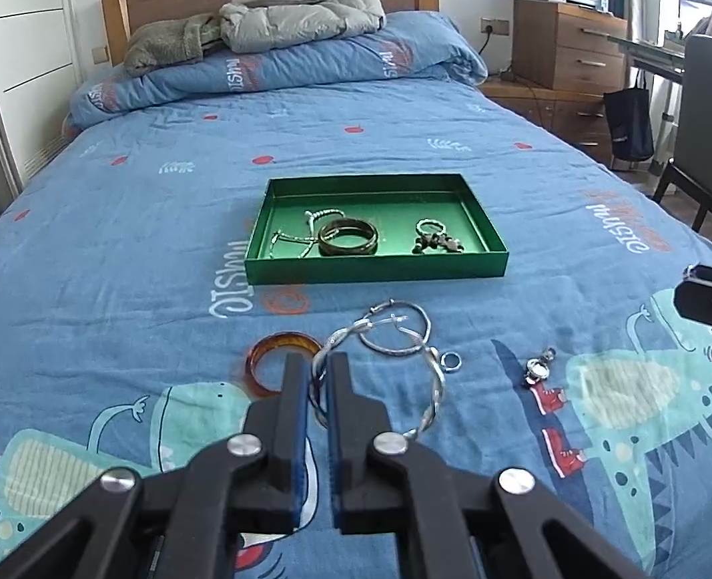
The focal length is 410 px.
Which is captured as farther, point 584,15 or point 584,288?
point 584,15

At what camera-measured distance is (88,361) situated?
367 mm

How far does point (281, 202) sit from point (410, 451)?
0.57 meters

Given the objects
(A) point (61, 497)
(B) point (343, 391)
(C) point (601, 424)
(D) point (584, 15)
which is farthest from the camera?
(D) point (584, 15)

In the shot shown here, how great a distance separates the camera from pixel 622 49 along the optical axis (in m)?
1.27

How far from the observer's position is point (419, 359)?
0.38 meters

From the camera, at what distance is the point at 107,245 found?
21.08 inches

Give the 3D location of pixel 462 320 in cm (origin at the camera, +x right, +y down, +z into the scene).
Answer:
(10.9, 3.3, 41.1)

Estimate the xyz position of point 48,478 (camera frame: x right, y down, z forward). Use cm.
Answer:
(-27.1, 18.1, 26.5)

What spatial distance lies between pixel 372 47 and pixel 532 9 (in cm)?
98.7

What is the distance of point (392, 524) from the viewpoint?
0.07m

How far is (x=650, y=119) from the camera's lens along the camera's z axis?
1.47 metres

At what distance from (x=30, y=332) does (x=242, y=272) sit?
29.5 cm

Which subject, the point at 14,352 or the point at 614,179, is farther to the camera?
the point at 614,179

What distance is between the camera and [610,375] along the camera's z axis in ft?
1.14

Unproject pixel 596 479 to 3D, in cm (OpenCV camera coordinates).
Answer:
(20.3, 16.1, 27.3)

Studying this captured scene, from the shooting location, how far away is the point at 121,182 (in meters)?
0.72

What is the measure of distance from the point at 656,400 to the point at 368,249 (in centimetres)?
37.7

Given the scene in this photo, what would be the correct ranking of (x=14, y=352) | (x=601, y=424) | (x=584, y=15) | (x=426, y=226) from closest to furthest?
1. (x=601, y=424)
2. (x=14, y=352)
3. (x=426, y=226)
4. (x=584, y=15)

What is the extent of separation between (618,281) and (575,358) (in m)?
0.16

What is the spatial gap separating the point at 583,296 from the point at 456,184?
0.899ft

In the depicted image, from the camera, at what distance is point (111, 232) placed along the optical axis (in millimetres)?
568
